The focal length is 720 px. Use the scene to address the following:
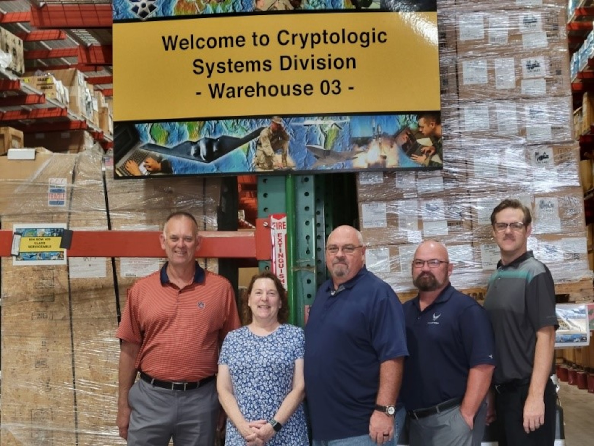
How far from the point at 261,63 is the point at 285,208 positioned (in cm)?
85

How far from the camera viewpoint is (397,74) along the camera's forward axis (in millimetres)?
4172

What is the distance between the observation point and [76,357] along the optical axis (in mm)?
4406

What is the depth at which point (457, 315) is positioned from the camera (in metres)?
3.51

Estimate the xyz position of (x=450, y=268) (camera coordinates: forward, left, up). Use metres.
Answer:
(3.77, -0.81, -0.24)

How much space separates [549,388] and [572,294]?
783 mm

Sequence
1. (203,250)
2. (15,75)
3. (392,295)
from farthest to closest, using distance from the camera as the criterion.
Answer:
(15,75), (203,250), (392,295)

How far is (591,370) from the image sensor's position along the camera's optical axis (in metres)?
10.5

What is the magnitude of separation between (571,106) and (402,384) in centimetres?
197

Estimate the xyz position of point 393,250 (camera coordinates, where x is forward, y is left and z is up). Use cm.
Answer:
(413, -56, -16)

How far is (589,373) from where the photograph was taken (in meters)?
10.6

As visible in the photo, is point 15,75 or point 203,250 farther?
point 15,75

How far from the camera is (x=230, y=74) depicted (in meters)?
4.16

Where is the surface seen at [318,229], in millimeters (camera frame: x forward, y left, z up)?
(4375, -131, -38)

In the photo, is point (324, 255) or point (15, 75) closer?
point (324, 255)

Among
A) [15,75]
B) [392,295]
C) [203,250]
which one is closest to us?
[392,295]

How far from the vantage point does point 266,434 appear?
3.24 m

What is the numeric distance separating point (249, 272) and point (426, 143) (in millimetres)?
3660

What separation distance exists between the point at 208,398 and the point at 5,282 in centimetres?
165

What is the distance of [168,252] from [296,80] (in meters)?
1.24

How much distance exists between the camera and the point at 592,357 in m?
10.4

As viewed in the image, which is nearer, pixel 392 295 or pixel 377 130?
pixel 392 295

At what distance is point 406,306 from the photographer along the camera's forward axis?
3.73 metres
